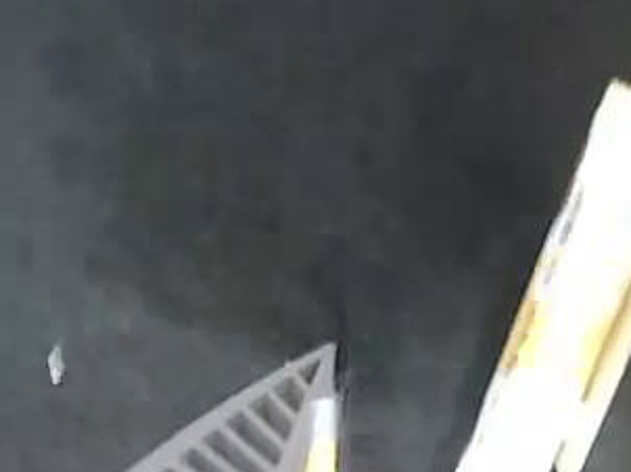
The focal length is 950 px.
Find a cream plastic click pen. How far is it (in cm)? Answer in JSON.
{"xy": [588, 305], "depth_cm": 12.3}
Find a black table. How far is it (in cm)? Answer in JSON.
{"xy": [63, 13], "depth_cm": 12.2}
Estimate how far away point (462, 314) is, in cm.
12.6
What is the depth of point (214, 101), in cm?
12.2
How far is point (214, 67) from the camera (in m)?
0.121
